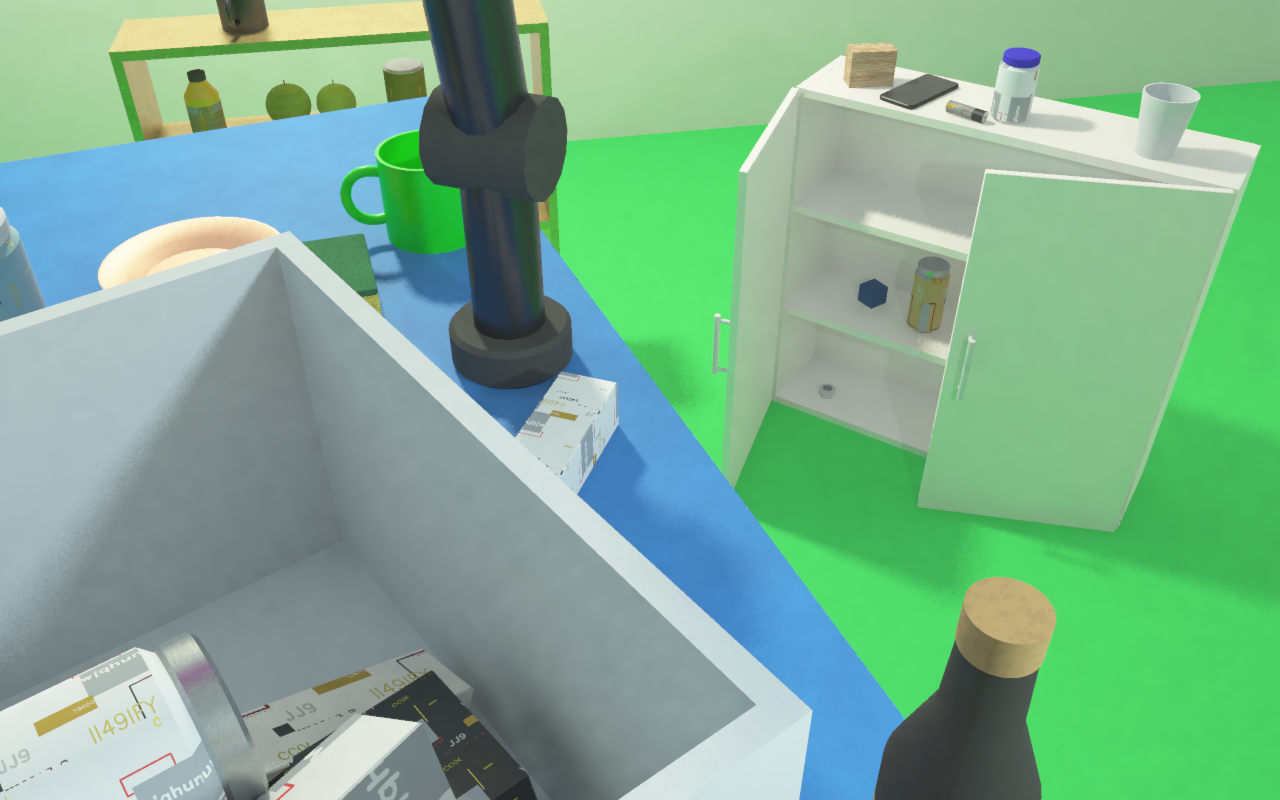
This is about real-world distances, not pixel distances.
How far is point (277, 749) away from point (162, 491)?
188mm

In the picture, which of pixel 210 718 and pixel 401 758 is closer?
pixel 210 718

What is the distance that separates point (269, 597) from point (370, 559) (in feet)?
0.218

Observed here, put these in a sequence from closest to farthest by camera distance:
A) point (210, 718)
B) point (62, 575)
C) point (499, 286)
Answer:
point (210, 718)
point (62, 575)
point (499, 286)

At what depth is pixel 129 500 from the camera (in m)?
0.608

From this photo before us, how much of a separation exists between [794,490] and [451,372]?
1385mm

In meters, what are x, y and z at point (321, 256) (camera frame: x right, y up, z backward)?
(-0.274, 0.123, -0.952)

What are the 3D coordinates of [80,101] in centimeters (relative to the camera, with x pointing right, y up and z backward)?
(-156.7, 83.6, -310.3)

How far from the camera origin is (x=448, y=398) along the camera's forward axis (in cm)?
48.3

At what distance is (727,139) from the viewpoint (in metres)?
3.479

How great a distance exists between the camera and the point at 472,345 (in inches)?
33.19

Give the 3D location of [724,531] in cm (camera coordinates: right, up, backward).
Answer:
(5.6, -8.7, -73.2)

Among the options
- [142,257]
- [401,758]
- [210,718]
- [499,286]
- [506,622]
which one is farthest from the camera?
[142,257]

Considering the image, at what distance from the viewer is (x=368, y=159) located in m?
1.185

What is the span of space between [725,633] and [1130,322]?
5.378 ft

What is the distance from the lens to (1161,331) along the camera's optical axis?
180.8 centimetres

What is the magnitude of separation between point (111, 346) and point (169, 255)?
49.2 centimetres

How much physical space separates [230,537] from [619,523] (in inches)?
9.57

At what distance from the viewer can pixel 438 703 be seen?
51.0cm

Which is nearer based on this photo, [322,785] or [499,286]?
[322,785]

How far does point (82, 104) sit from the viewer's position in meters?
3.109

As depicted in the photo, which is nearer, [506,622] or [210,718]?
[210,718]

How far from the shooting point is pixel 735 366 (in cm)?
193.1
